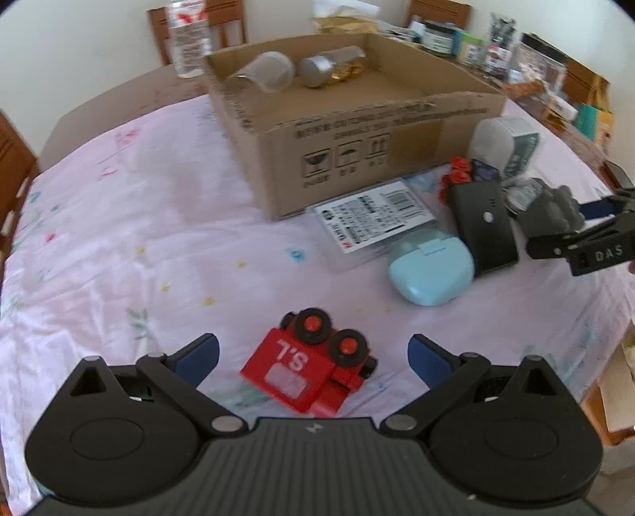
Is the width of the red toy truck located at x=307, y=364 too great for fingers that open to 2.1 centimetres?
(A) No (B) Yes
=> (B) Yes
The direction from the red toy truck located at x=307, y=364 to the cardboard box located at x=307, y=147 in the image: down or up?
(A) up (B) down
=> (A) up
